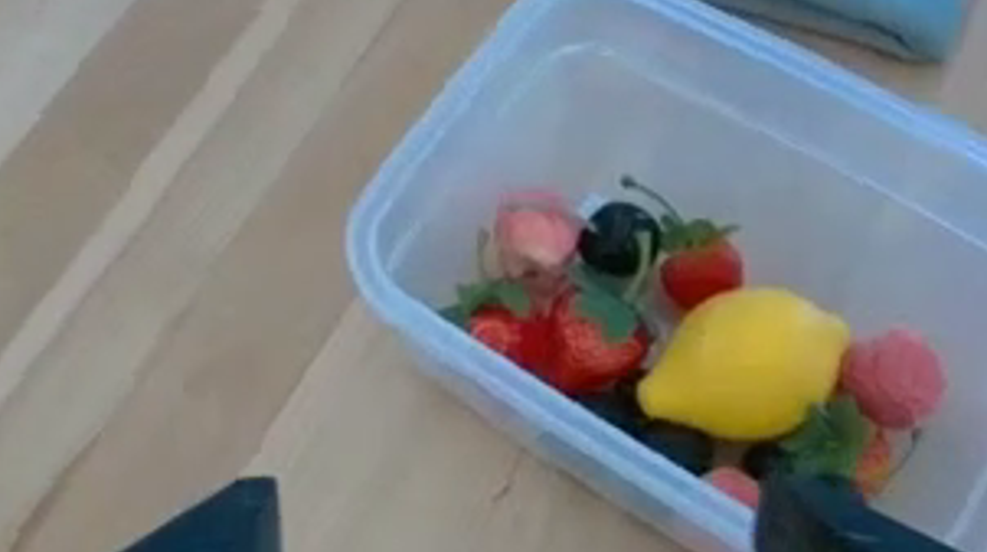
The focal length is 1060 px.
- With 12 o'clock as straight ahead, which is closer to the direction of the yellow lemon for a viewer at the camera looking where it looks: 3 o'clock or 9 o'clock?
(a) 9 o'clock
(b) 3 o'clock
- (b)
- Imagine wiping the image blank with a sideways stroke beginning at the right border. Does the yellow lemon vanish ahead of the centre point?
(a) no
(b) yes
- (b)
